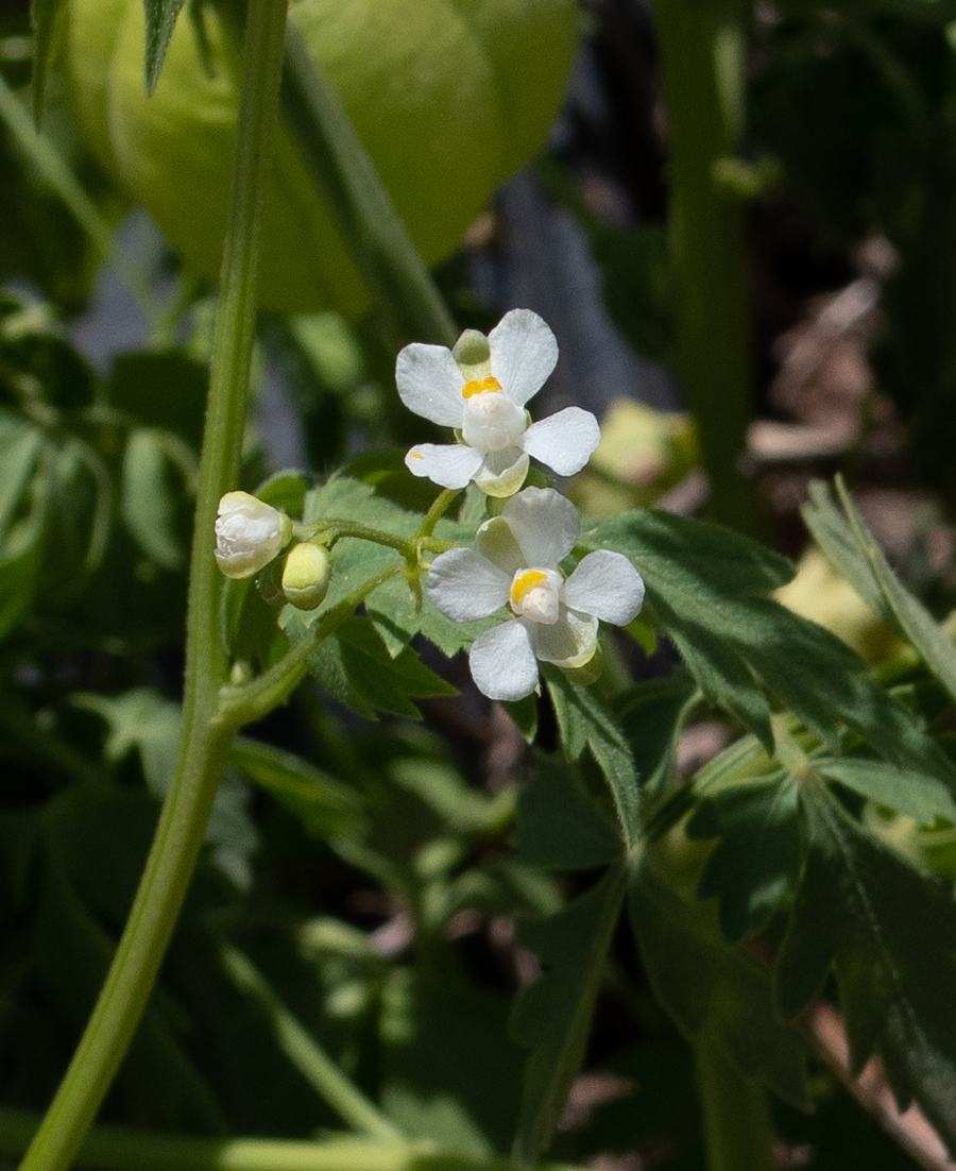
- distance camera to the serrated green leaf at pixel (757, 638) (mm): 96
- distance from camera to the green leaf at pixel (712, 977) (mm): 112
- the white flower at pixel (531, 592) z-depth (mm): 84
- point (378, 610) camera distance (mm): 94
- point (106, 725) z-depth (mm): 167
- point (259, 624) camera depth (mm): 97
